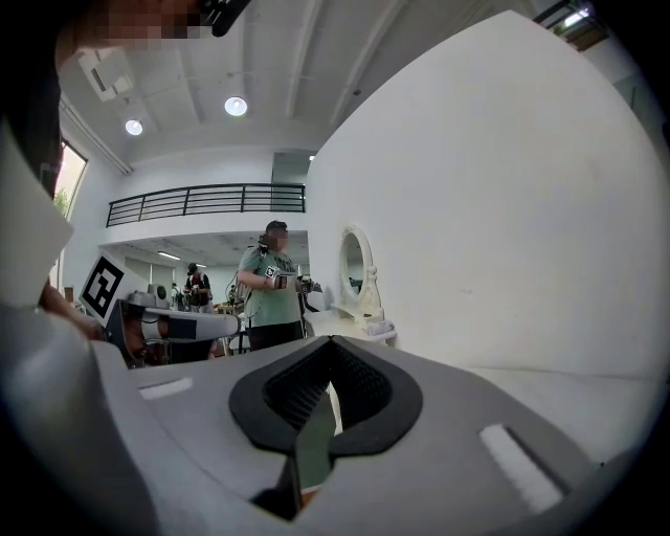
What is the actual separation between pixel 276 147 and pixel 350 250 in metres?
4.13

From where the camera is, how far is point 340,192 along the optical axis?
1.61 meters

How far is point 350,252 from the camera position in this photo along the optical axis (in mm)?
1505

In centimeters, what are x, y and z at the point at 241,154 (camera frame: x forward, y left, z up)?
(342.7, 254.5, 297.8)

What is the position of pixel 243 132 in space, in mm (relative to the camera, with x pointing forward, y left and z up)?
(3355, 2608, 3750)

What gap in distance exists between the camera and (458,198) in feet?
1.66

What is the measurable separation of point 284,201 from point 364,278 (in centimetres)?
329.2

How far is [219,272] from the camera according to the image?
612.3 cm

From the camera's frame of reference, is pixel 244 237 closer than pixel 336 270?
No

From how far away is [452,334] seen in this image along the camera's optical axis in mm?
545

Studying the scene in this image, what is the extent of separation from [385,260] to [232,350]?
1.85 meters

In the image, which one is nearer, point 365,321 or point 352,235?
point 365,321

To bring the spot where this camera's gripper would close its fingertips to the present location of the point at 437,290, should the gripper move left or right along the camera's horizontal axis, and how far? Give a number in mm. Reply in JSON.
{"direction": "right", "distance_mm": 467}

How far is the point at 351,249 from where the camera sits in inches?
58.37

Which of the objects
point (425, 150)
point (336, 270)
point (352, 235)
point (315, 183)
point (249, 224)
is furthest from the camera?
point (249, 224)

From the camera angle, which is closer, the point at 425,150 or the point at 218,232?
the point at 425,150

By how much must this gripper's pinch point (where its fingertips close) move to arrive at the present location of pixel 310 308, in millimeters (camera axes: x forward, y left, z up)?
(1737, 285, -485)

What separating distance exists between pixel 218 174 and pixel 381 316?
4.76 meters

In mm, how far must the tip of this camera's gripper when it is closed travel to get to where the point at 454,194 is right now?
719

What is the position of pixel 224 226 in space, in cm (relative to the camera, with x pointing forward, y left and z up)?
(302.2, 242.4, 81.3)

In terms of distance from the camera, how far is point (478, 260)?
1.483 feet

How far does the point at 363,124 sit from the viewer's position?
106.6cm

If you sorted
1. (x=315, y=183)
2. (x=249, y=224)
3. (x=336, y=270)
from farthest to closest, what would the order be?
1. (x=249, y=224)
2. (x=315, y=183)
3. (x=336, y=270)

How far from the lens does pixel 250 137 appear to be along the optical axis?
342.1 centimetres

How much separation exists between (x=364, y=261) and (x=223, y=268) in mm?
7243

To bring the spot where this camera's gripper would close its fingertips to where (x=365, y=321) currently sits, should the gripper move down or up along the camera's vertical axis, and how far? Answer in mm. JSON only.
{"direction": "down", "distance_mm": 318}

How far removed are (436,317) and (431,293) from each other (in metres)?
0.11
